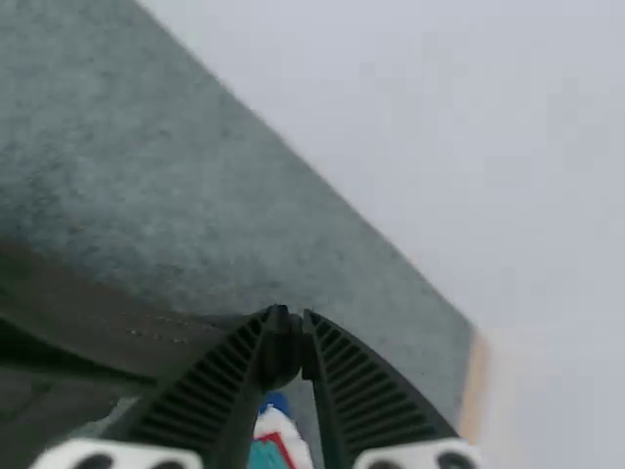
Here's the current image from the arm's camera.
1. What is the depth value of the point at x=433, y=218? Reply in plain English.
Approximately 508 mm.
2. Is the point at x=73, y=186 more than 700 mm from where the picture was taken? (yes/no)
No
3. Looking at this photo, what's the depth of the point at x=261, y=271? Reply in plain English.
Approximately 421 mm.
